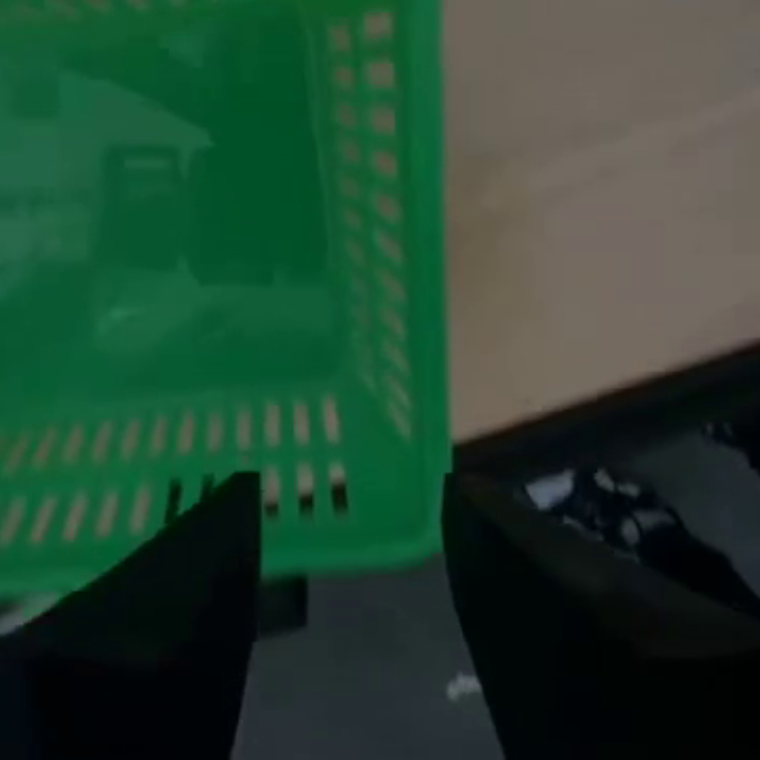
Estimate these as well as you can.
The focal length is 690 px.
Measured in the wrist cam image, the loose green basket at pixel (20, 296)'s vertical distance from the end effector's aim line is 2cm up.
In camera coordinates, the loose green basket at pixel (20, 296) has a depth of 17cm.
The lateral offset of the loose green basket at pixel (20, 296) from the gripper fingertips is 8cm left.
